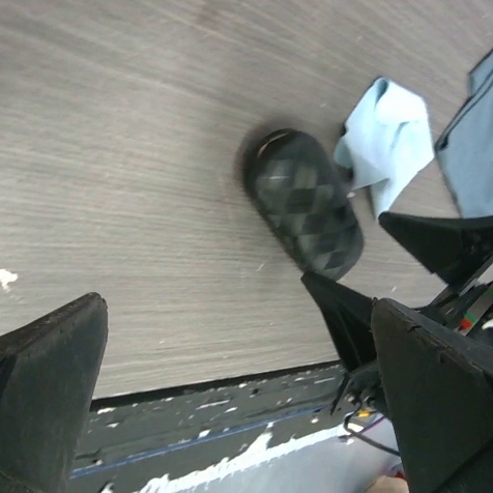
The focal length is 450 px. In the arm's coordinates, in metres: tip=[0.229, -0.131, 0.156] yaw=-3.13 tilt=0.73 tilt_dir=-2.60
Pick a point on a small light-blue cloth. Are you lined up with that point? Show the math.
Small light-blue cloth: pixel (383, 146)
Where the gripper would land, going straight down: (81, 176)
Offset right in the image ≈ 0.250 m
Offset up in the image ≈ -0.027 m (measured in the arm's xy plane; from this camera angle, the point appears above the landing spot)
Image right, in the arm's axes = (cos(yaw), sin(yaw)) = (cos(-3.13), sin(-3.13)) = (-1.000, -0.012)
Image up, in the arm's axes = (-sin(yaw), cos(yaw)) = (0.012, -1.000)
Move = offset right * image right + offset up * image up = 0.250 * (-1.000, -0.012) + (-0.027) * (0.012, -1.000) = (-0.250, 0.024) m
New position = tip + move = (0.229, -0.131) + (-0.250, 0.024) = (-0.021, -0.107) m
Length of the move = sqrt((-0.250)^2 + 0.024^2) = 0.251 m
Lined up (within 0.02 m)? 0.251 >= 0.02, so no
